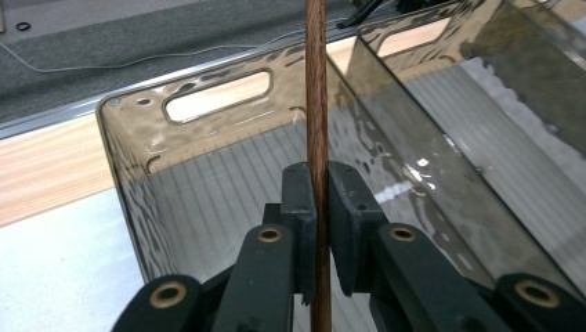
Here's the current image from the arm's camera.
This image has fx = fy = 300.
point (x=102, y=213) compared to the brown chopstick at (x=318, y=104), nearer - the brown chopstick at (x=318, y=104)
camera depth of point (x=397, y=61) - 29.3 centimeters
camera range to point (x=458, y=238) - 16.3 centimeters
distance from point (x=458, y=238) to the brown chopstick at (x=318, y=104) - 12.3 centimeters
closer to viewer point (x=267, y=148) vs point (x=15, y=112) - point (x=267, y=148)
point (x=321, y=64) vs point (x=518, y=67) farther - point (x=518, y=67)
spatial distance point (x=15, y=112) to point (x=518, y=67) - 139.8 centimeters
